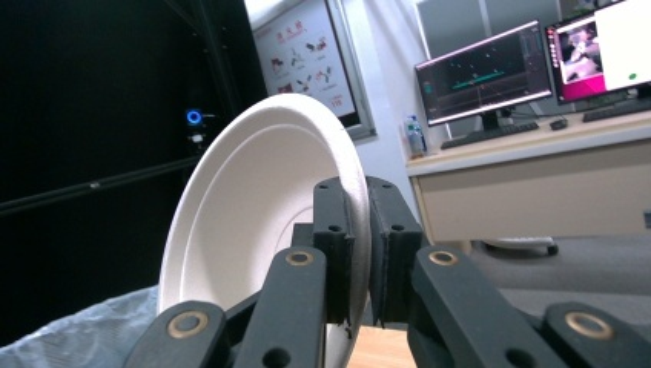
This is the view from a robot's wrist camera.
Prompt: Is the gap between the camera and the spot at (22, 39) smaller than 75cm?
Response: No.

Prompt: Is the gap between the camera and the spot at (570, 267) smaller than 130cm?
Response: No.

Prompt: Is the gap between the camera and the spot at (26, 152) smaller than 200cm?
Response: Yes.

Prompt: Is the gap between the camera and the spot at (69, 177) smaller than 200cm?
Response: Yes.

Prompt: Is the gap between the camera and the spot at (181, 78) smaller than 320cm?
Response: Yes.

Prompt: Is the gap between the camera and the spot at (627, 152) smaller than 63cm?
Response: No.

